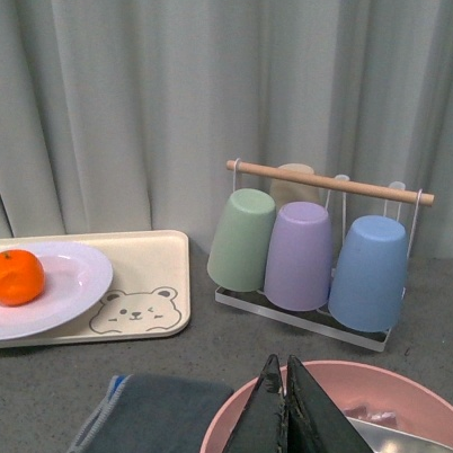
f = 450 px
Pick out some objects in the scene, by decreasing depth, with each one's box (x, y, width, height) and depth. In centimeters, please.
1. beige cup: [269, 163, 52, 48], 58.0 cm
2. cup drying rack: [214, 159, 221, 193], 55.2 cm
3. green plastic cup: [207, 188, 69, 104], 51.7 cm
4. purple cup: [264, 202, 68, 109], 48.5 cm
5. blue cup: [328, 215, 80, 117], 44.9 cm

